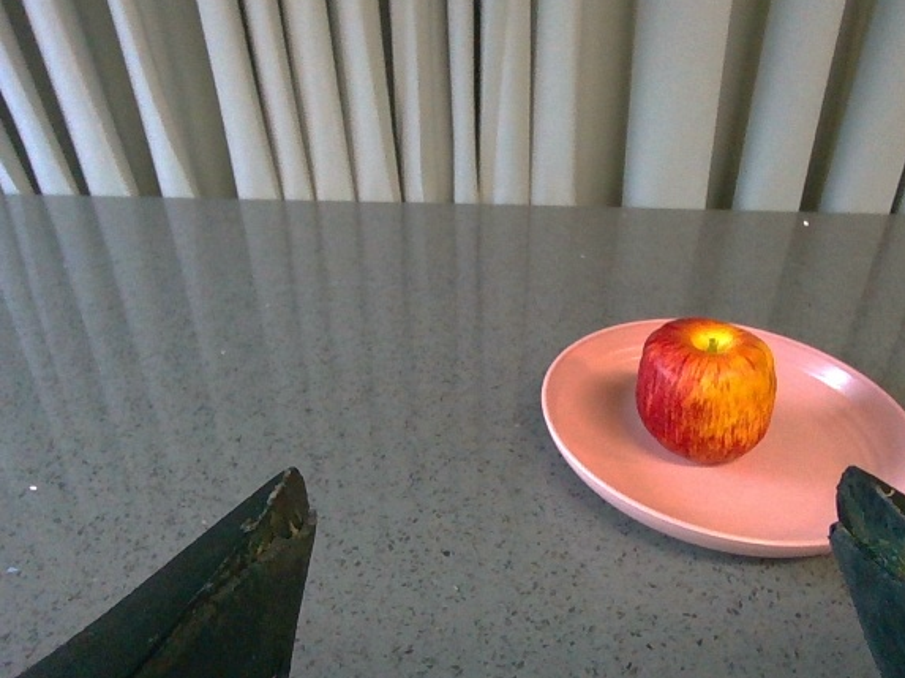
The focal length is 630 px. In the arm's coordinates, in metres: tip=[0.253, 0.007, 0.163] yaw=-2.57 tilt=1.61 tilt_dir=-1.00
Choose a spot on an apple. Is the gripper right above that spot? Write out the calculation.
Apple: pixel (705, 391)
Where the gripper would land: below the image
Error right in the image ≈ 0.088 m
Error up in the image ≈ 0.173 m
Image right, in the arm's axes = (cos(yaw), sin(yaw)) = (cos(-2.57), sin(-2.57)) = (-0.841, -0.541)
Image up, in the arm's axes = (-sin(yaw), cos(yaw)) = (0.541, -0.841)
Move = error right × image right + error up × image up = 0.088 × (-0.841, -0.541) + 0.173 × (0.541, -0.841) = (0.020, -0.193) m
New position = tip + move = (0.253, 0.007) + (0.020, -0.193) = (0.273, -0.186) m
Length of the move = √(0.020² + (-0.193)²) = 0.194 m
Lined up (within 0.02 m)? 0.194 ≥ 0.02, so no
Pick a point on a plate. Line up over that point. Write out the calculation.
Plate: pixel (807, 478)
Where the gripper would land: below the image
Error right in the image ≈ 0.152 m
Error up in the image ≈ 0.176 m
Image right, in the arm's axes = (cos(yaw), sin(yaw)) = (cos(-2.57), sin(-2.57)) = (-0.841, -0.541)
Image up, in the arm's axes = (-sin(yaw), cos(yaw)) = (0.541, -0.841)
Move = error right × image right + error up × image up = 0.152 × (-0.841, -0.541) + 0.176 × (0.541, -0.841) = (-0.033, -0.230) m
New position = tip + move = (0.253, 0.007) + (-0.033, -0.230) = (0.220, -0.223) m
Length of the move = √((-0.033)² + (-0.230)²) = 0.232 m
Lined up before moving (within 0.02 m)? 0.232 ≥ 0.02, so no
